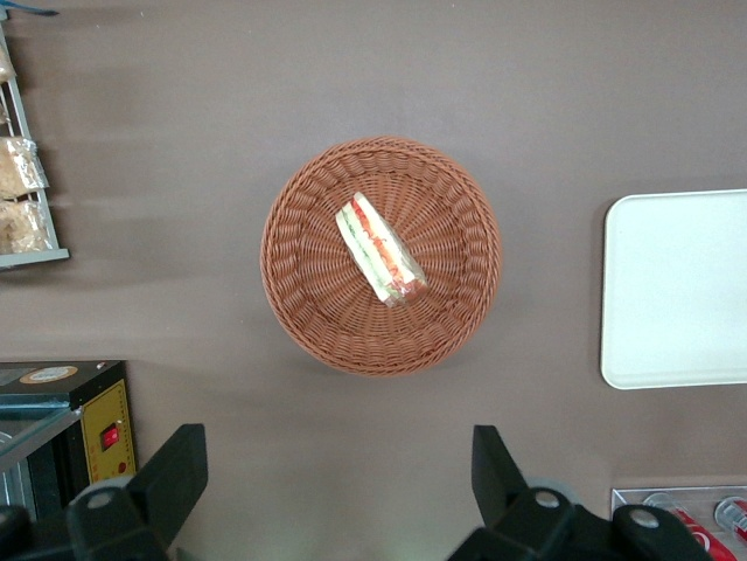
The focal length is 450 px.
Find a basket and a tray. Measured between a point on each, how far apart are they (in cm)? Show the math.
Basket: pixel (304, 304), depth ≈ 59.7 cm
Tray: pixel (678, 292), depth ≈ 60.8 cm
Offset across the image ≈ 50.4 cm
Depth offset = 60.8 − 59.7 = 1.1 cm
Total distance = √(offset across the image² + depth offset²) = √(50.4² + 1.1²) = 50.4 cm
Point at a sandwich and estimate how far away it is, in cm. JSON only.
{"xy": [381, 250], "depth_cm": 50.3}
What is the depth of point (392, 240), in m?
0.508
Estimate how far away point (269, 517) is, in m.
0.675
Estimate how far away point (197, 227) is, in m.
0.602
